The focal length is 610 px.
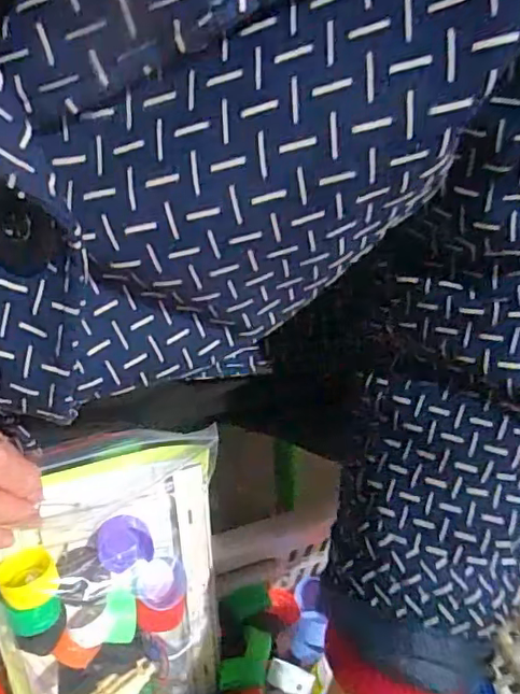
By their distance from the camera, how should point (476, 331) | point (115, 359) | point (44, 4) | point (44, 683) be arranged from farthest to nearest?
point (44, 683)
point (476, 331)
point (115, 359)
point (44, 4)

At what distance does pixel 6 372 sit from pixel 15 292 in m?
0.025

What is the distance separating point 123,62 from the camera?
15.2cm

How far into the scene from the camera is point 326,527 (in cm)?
41.8

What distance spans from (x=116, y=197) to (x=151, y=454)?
19.1 cm

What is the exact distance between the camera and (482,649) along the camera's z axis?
0.908 feet

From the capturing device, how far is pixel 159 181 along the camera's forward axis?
16.2 cm

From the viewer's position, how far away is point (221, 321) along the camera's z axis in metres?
0.204

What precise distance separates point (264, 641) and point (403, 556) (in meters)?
0.199

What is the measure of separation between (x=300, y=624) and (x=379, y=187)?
37.0 centimetres

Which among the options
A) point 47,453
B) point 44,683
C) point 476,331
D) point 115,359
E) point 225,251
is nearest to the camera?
point 225,251

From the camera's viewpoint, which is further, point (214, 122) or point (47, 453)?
point (47, 453)

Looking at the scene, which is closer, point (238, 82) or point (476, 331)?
point (238, 82)

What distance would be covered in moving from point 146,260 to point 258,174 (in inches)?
1.51

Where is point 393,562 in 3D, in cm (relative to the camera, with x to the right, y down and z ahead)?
(6.0, 9.8, 27.6)

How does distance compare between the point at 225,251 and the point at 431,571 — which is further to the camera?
the point at 431,571

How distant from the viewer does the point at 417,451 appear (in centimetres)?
27.8

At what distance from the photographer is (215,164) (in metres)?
0.159

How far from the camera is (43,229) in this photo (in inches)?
6.29

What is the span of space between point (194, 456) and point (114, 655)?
0.131 m

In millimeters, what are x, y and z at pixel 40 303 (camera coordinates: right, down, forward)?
(-63, -12, 170)

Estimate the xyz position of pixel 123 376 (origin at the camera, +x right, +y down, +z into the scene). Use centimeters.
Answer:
(-4.6, 1.0, 19.9)

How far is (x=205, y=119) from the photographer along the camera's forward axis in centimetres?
15.9
